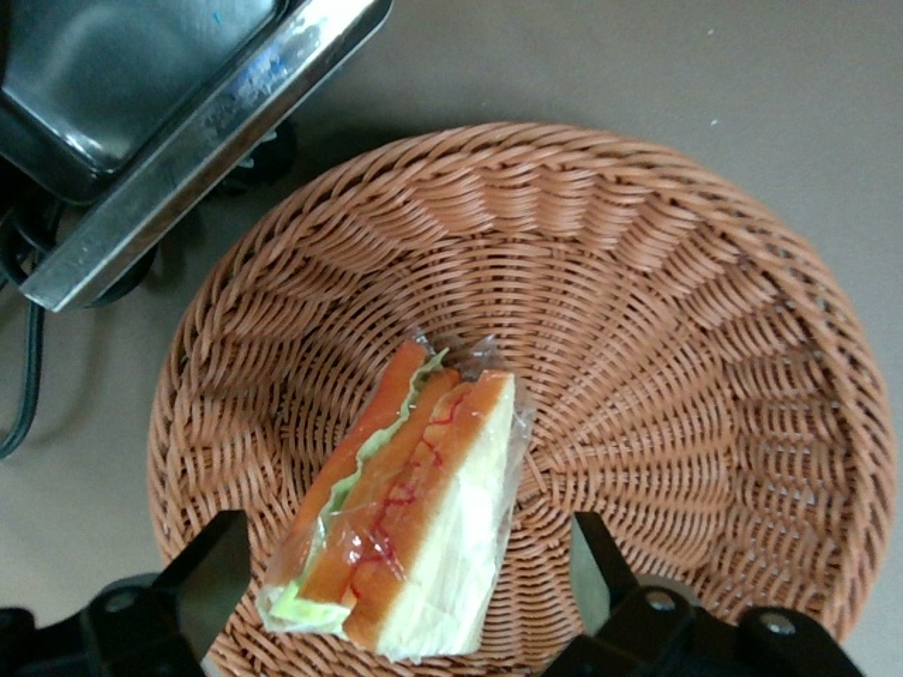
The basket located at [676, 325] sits 0.15 meters from the gripper's fingertips.
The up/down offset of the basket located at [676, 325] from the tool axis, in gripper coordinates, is 0.05 meters up.
